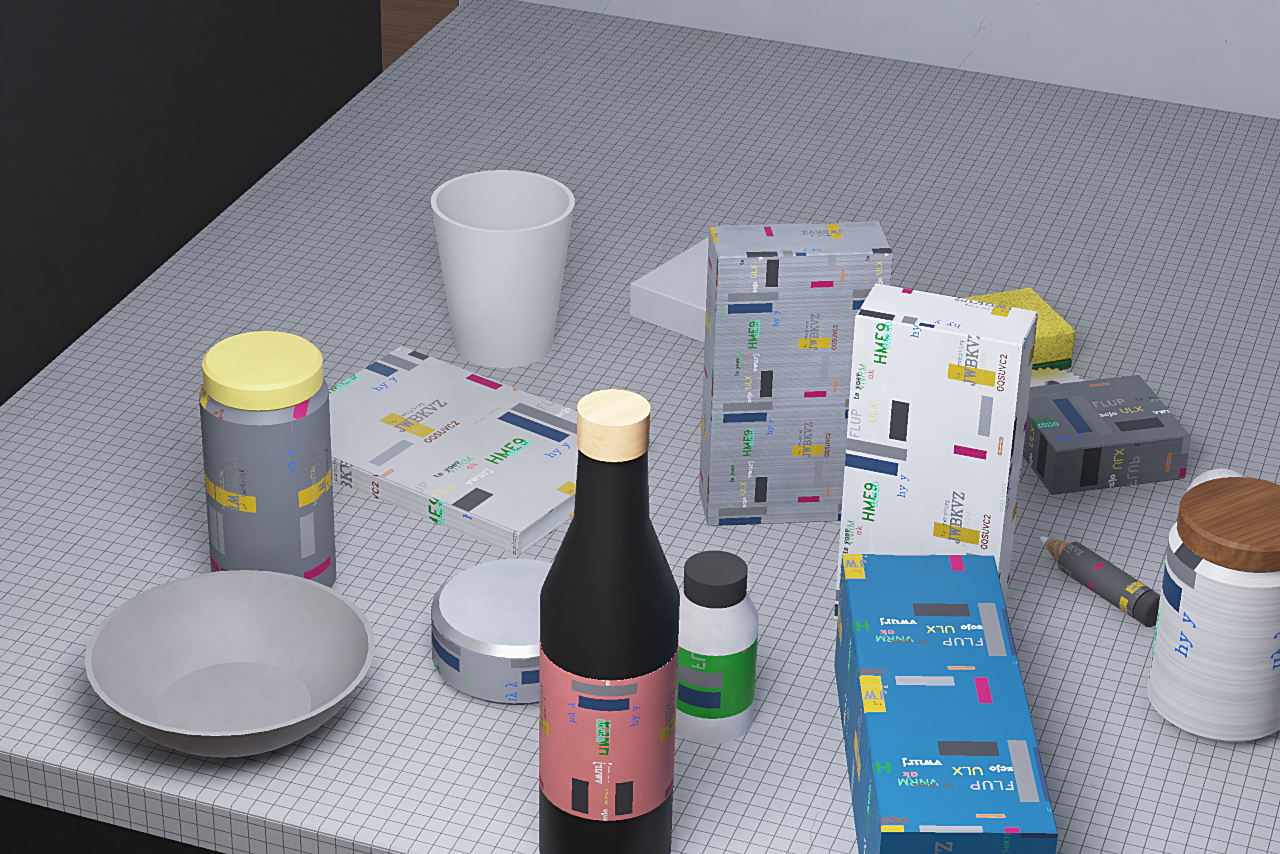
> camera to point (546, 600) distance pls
1.15 meters
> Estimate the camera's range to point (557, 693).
1.16 meters
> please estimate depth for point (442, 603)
1.34 meters
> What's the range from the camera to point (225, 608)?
1.35 meters
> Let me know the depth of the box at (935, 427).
1.32 meters
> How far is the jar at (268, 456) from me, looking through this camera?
1.33 meters
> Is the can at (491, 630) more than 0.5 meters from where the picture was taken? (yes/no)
yes
